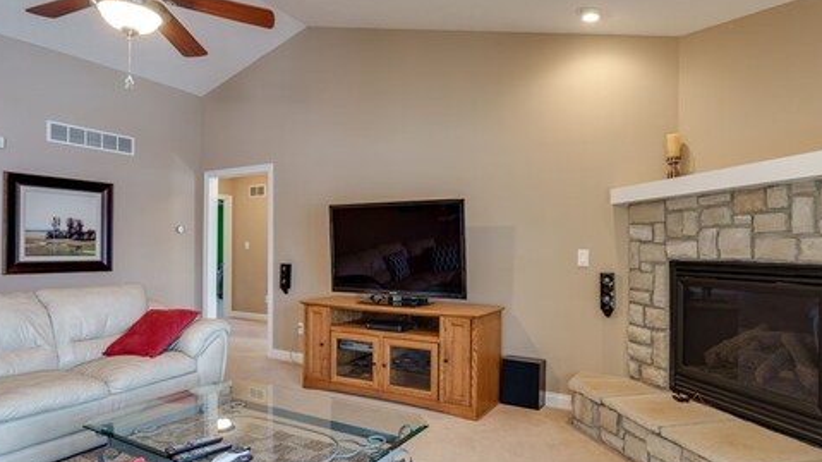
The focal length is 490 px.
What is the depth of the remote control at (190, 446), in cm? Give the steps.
Opposite edges: (164, 453), (221, 436)
True span parallel to the image plane ~ 24.2 cm
Apparent span = sqrt((221 - 164)**2 + (453 - 436)**2) = 59 px
Distance from the camera = focal length * true span / apparent span = 490 * 24.2 / 59 = 201.0 cm
